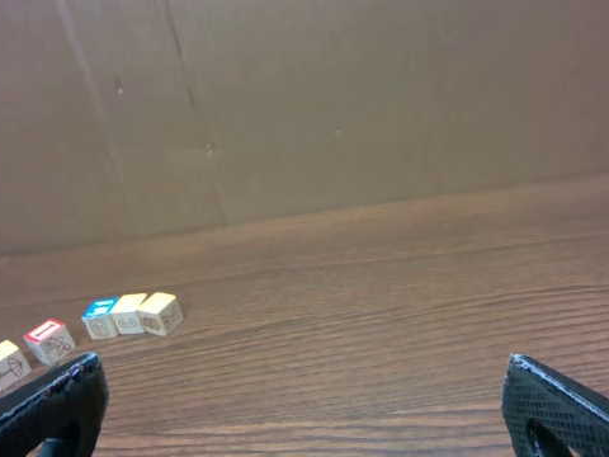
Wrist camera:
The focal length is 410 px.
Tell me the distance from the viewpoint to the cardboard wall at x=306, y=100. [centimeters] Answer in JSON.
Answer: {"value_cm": 55.8}
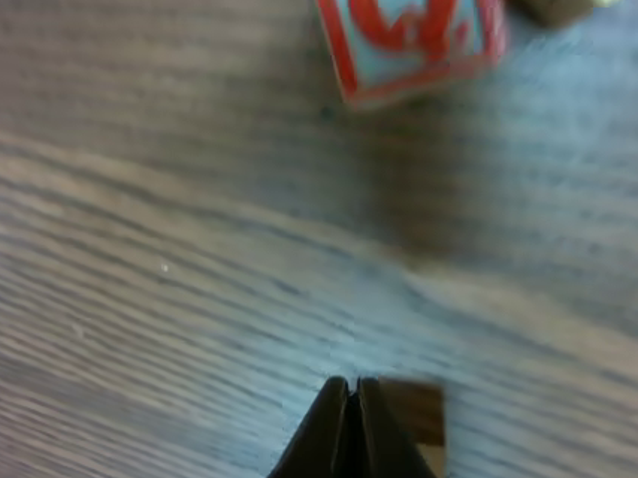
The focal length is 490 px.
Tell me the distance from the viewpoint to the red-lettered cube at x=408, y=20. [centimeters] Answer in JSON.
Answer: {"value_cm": 7.9}
